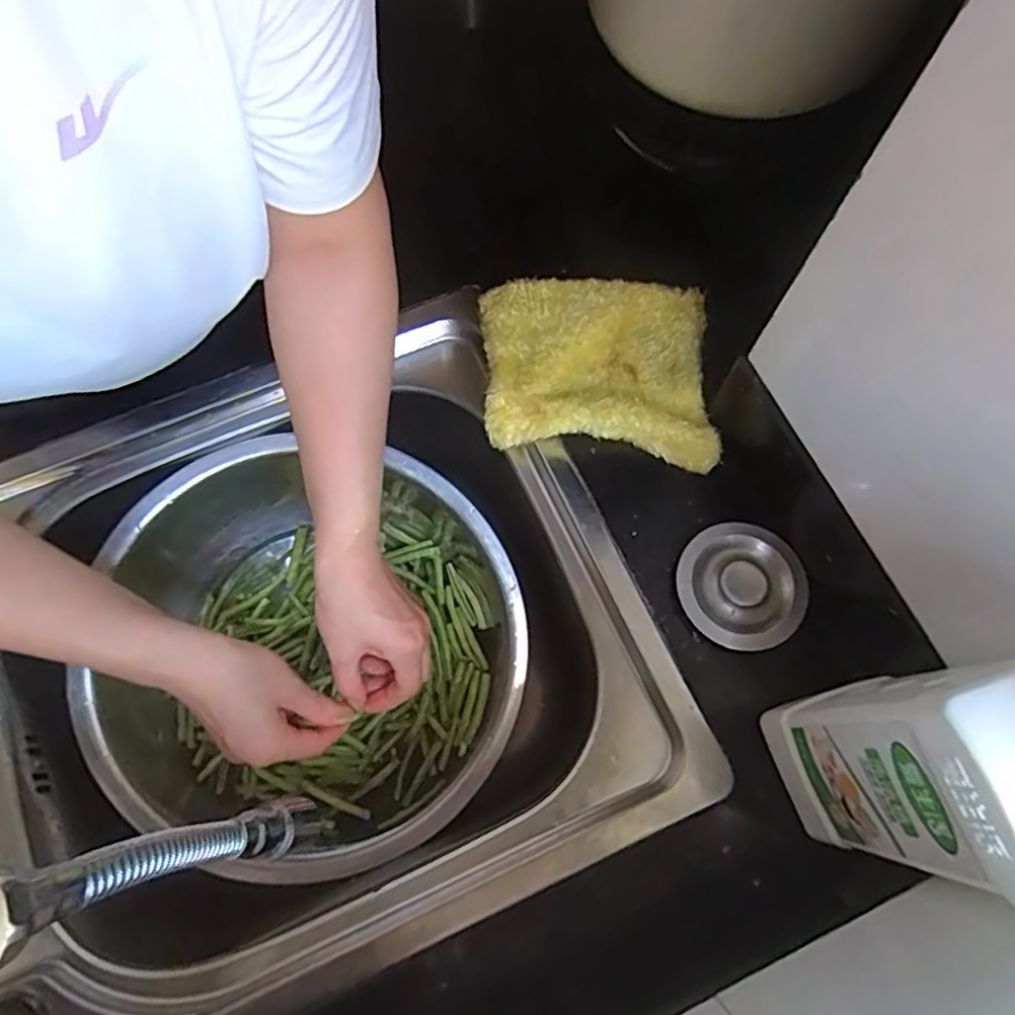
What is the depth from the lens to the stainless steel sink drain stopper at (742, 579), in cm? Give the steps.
Opposite edges: (675, 587), (809, 587)
Physical span parallel to the image plane ≈ 8.9 cm
Apparent span = 809 - 675 = 134 px
Focal length ≈ 660 px
Distance from the camera = focal length × physical span / apparent span = 660 × 8.9 / 134 = 43.8 cm
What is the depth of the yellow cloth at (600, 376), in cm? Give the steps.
Opposite edges: (488, 376), (702, 376)
Physical span parallel to the image plane ≈ 15.8 cm
Apparent span = 702 - 488 = 214 px
Distance from the camera = focal length × physical span / apparent span = 660 × 15.8 / 214 = 48.7 cm
